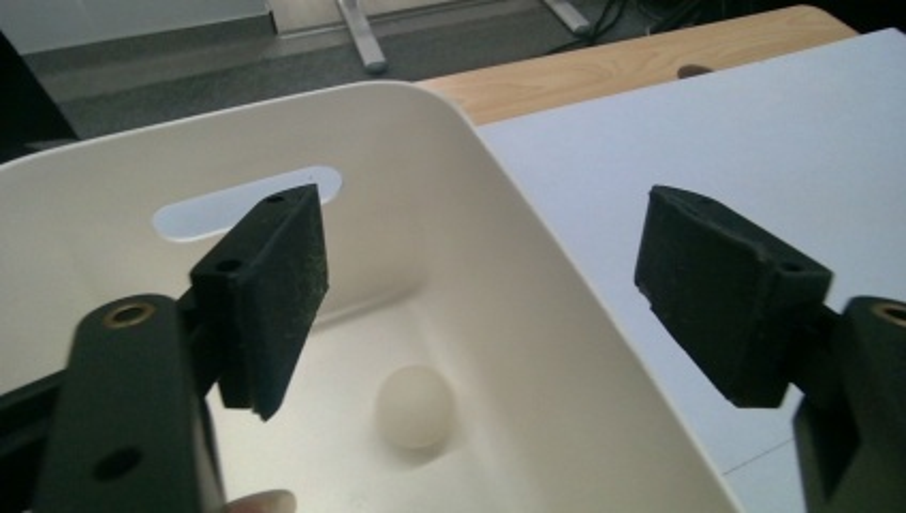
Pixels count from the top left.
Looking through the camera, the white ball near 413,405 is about 26 centimetres away.
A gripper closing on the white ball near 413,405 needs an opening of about 4 centimetres.
